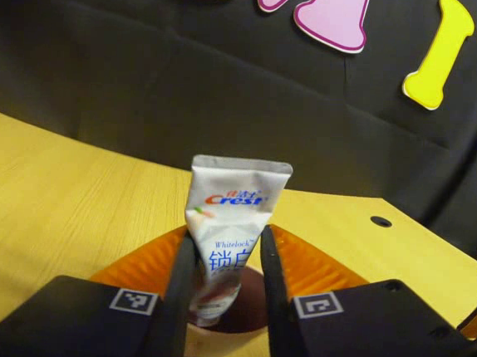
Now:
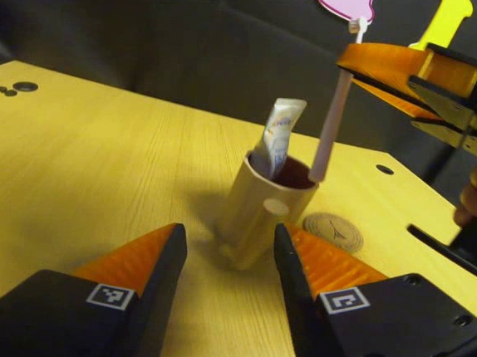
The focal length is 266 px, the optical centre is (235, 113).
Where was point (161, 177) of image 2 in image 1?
[71, 268]
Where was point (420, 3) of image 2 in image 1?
[418, 23]
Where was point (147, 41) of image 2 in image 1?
[83, 78]
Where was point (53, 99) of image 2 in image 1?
out of view
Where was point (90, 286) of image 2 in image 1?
on the gripper
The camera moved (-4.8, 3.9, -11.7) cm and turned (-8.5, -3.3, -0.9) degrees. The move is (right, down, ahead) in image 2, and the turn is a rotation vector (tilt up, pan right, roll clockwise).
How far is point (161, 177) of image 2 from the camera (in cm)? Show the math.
In image 1: (71, 268)
Lens distortion: too large to triangulate
Estimated depth ≈ 31.3 cm
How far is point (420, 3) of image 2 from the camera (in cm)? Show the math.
In image 1: (418, 23)
Lens distortion: too large to triangulate
Estimated depth ≈ 48.4 cm
